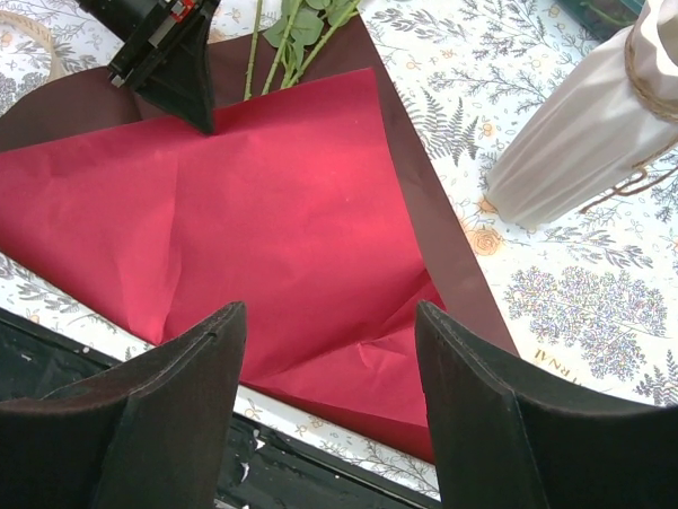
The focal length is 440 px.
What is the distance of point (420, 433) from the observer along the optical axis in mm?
351

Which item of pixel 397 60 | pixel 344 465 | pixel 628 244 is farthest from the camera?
pixel 397 60

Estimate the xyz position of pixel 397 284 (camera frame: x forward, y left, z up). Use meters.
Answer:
(0.407, -0.053, -0.028)

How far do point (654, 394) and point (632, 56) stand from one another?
0.325m

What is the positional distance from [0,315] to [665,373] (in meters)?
0.647

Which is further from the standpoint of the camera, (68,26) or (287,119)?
(68,26)

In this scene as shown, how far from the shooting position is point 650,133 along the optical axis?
0.813 feet

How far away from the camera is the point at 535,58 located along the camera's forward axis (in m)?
0.476

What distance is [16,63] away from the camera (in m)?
0.487

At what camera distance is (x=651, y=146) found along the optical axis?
25.6 cm

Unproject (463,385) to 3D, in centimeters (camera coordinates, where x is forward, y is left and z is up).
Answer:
(9.4, -2.6, -2.8)

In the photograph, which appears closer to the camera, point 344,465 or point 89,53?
point 344,465

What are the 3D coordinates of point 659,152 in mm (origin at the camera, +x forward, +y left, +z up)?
(257, -186, 59)

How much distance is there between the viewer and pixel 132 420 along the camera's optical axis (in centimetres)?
6.6

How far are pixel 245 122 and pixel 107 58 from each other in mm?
195

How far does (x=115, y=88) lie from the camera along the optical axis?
1.471 feet

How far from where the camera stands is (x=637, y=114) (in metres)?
0.243

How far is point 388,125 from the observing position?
46.3 cm

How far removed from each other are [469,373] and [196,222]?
39.2 cm

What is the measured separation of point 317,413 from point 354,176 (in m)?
0.229

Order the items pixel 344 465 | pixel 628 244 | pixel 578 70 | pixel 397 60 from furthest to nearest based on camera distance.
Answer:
1. pixel 397 60
2. pixel 628 244
3. pixel 344 465
4. pixel 578 70

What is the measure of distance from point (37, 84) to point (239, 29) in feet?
0.760
